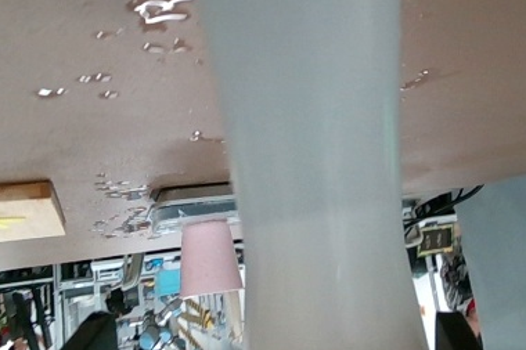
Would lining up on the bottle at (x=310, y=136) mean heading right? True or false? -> true
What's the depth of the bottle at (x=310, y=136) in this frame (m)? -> Close to 0.147 meters.
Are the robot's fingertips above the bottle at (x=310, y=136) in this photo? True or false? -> False.
